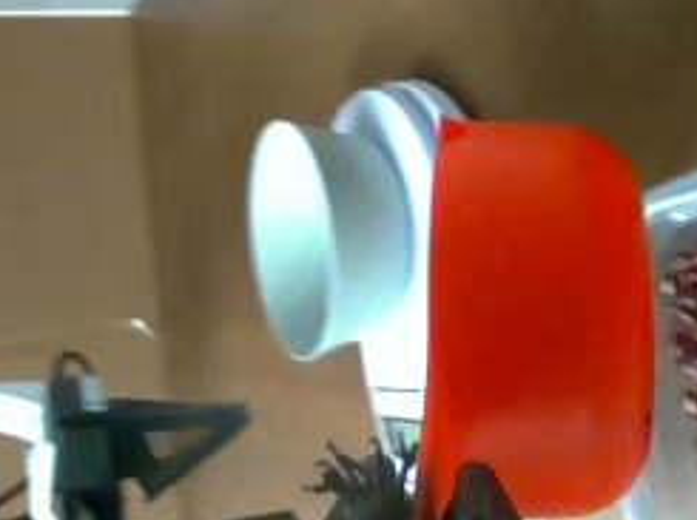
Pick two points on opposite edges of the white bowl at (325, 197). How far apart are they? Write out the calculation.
Actual size ≈ 10.2 cm
Edge pixels: (318, 130), (340, 344)
Size in pixels = sqrt((340 - 318)^2 + (344 - 130)^2) = 215 px
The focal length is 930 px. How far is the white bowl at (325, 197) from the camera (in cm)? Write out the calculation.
Distance = focal length * actual size / size in pixels = 930 * 10.2 / 215 = 44.1 cm
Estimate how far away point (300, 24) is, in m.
0.68
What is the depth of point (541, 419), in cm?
10.5
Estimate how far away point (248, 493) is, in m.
0.90
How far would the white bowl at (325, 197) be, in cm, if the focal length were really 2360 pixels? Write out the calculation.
Distance = focal length * actual size / size in pixels = 2360 * 10.2 / 215 = 112.0 cm
